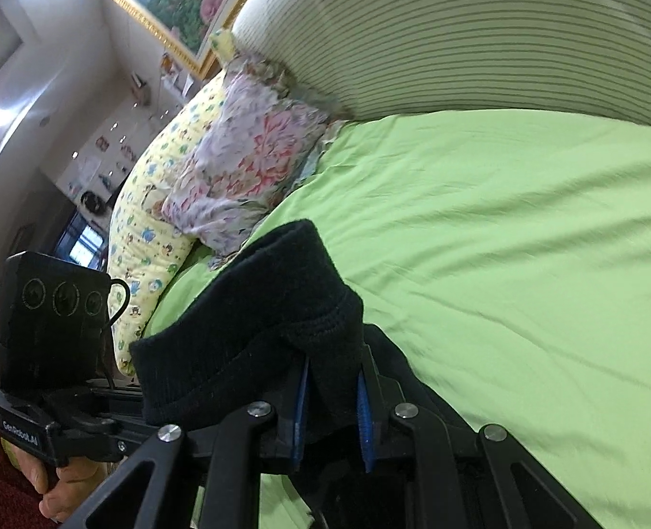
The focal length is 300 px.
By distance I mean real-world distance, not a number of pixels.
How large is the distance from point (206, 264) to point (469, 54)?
0.585 m

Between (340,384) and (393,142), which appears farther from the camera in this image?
(393,142)

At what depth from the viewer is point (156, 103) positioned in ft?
6.591

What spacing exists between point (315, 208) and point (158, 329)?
408mm

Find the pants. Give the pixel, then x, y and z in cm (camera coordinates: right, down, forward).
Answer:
(256,316), at (-2.6, 1.9, 10.6)

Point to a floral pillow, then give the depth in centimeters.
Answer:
[256,153], 52.0 centimeters

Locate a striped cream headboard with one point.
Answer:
[501, 43]

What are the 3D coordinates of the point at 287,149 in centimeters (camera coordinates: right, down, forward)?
(-7.3, -22.0, 53.0)

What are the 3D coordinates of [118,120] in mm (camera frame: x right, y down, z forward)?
(-1929, -1370, 1997)

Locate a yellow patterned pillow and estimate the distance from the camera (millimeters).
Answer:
(151, 230), 579 millimeters

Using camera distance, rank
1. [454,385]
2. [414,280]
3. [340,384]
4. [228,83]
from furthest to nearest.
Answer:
1. [228,83]
2. [414,280]
3. [454,385]
4. [340,384]

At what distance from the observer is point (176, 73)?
49.52 inches

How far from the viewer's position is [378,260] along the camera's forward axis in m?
0.316

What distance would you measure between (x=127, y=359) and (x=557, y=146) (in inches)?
31.78

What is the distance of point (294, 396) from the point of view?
0.287 ft

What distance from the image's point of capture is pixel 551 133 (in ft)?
0.724

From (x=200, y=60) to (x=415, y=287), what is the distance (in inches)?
54.13

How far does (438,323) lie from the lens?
0.234 m

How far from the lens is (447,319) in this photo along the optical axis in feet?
0.757

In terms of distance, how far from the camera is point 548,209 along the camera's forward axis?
20.5cm

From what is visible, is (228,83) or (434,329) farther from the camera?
(228,83)
